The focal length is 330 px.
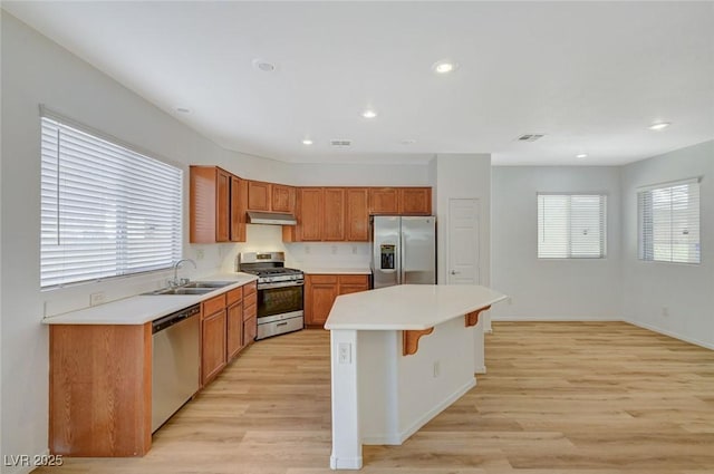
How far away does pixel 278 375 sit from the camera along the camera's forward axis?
345 cm

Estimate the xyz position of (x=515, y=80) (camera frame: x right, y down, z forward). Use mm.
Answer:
(1273, -1250, 2609)

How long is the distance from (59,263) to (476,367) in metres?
3.70

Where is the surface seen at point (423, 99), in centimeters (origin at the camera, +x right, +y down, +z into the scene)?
(61, -125, 297)

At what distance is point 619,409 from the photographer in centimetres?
277

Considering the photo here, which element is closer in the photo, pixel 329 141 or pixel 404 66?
pixel 404 66

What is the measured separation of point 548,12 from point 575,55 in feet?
1.98

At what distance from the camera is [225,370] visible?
3.57 m

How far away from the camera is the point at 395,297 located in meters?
2.84

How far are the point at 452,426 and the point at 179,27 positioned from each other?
3.30 meters

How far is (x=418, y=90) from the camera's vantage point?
279cm

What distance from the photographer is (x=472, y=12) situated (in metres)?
1.81

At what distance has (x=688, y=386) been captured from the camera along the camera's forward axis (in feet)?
10.5

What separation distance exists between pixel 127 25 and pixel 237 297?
2.70 m

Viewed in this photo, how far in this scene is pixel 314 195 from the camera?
217 inches

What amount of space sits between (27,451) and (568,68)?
440cm

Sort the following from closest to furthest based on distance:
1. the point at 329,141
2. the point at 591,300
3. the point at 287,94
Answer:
the point at 287,94 < the point at 329,141 < the point at 591,300

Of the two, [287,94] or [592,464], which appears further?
[287,94]

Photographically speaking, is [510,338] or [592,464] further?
[510,338]

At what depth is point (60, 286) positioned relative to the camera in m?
2.21

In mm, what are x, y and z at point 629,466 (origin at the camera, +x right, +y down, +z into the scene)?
(1750, 1475, 2092)

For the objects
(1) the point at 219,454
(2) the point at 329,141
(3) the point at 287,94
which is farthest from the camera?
(2) the point at 329,141

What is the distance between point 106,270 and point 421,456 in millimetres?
2763
